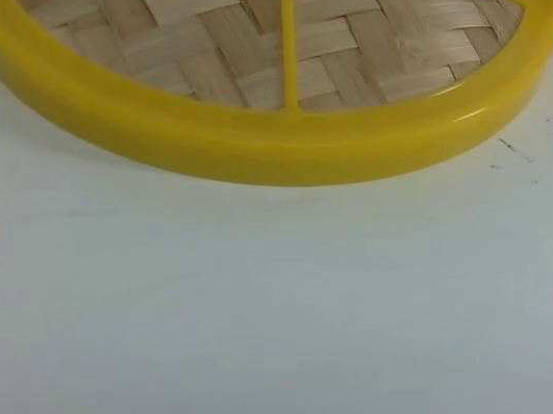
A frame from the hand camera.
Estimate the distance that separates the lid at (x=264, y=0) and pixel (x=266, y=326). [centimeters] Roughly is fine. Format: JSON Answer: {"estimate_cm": 12}
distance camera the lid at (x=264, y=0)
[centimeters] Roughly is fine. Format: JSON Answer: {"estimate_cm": 31}
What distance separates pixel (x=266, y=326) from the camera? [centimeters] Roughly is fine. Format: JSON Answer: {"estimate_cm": 25}
